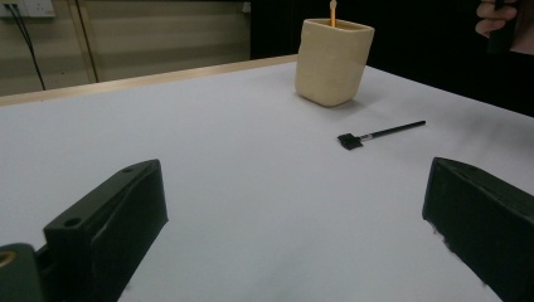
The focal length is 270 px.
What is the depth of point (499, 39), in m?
0.34
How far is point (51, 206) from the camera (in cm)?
20.5
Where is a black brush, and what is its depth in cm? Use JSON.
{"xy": [378, 134], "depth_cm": 34.8}
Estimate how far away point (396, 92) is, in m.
0.50
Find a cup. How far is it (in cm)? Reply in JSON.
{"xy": [331, 59], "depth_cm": 36.7}
